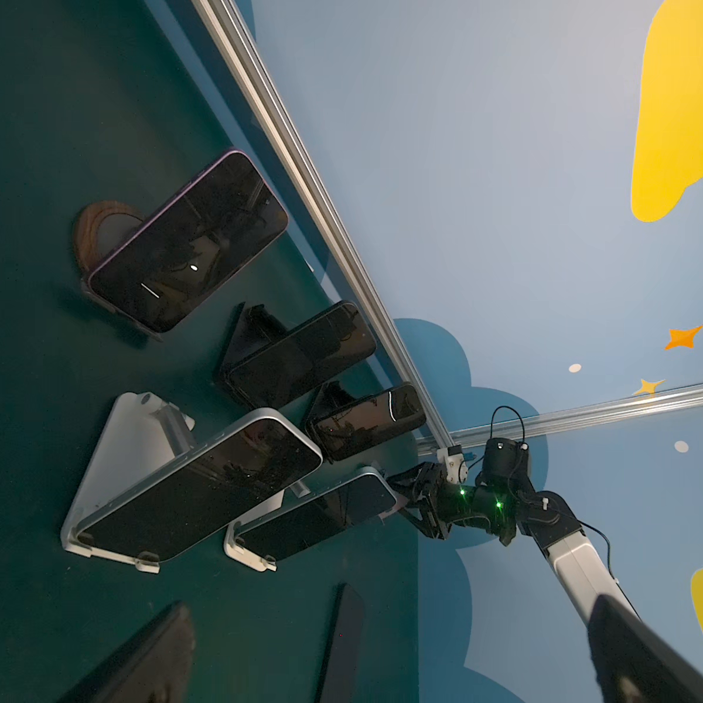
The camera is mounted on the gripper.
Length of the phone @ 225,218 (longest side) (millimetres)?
About 143 millimeters.
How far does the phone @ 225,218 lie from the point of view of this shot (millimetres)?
About 287 millimeters.
